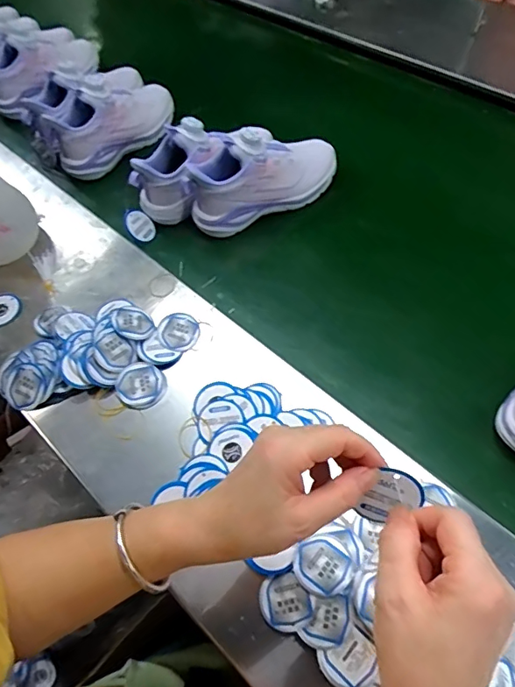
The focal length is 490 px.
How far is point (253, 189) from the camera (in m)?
0.625
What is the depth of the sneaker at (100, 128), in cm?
76.4
